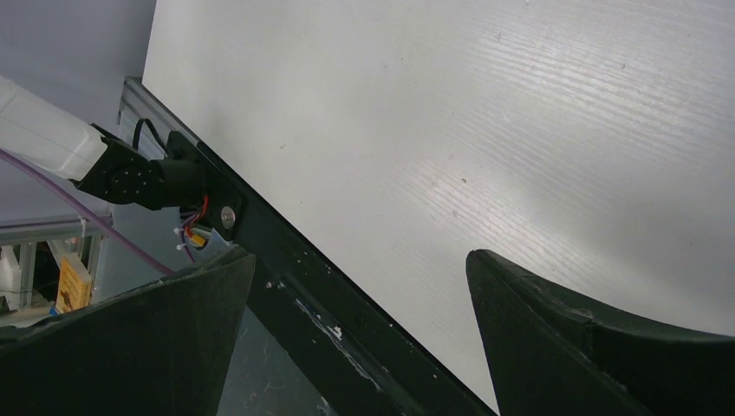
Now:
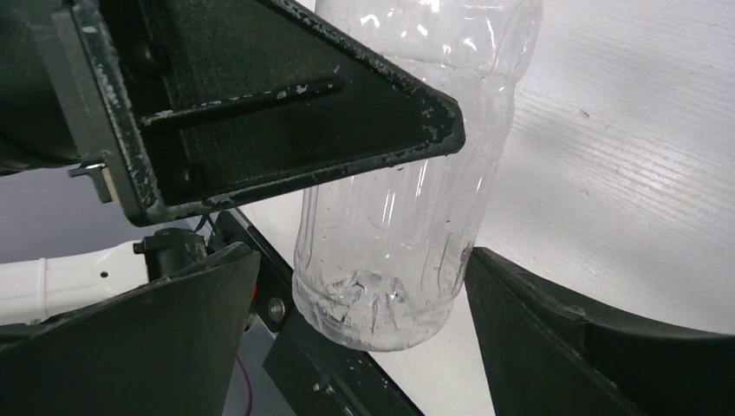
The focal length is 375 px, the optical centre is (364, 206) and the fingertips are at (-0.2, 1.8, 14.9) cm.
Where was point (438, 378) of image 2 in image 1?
[373, 253]
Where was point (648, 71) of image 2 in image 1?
out of view
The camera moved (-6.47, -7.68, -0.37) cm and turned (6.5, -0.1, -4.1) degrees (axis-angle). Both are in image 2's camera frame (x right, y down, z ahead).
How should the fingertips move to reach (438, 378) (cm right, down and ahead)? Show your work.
In image 1: (373, 253)
Lens distortion: small
Corrected for the turn = (373, 253) rotated by (-6.5, 0.1, 4.1) degrees = (369, 298)
Disparity in y = 298 - 378 = -80 px
Pixels from centre = 298 - 206 = 92 px
Depth = (focal length * move down - pixels from centre * move ahead) / disparity = (375 * (-7.68) - 92 * (-0.37)) / (-80) = (-2880 - (-34.04)) / (-80) = -2845.96 / (-80) = 35.6 cm
Right of the camera = (x - centre x) * depth / focal length = (438 - 364) * 35.6 / 375 = 7.0 cm
Down from the camera = (y - centre y) * depth / focal length = (378 - 206) * 35.6 / 375 = 16.3 cm
From the fingertips = (right, down, depth) - fingertips = (7.0, 16.3, 35.6) - (-0.2, 1.8, 14.9) = (7.2, 14.5, 20.7) cm
Is that point where the fingertips would close? no
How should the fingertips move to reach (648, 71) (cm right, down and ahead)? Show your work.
In image 1: out of view, so can't triangulate
Depth by eye ~ 26.7 cm
Right of the camera ~ 20.5 cm
Down from the camera ~ -9.7 cm
From the fingertips = (right, down, depth) - fingertips = (20.5, -9.7, 26.7) - (-0.2, 1.8, 14.9) = (20.7, -11.5, 11.8) cm
Is that point where the fingertips would close? no
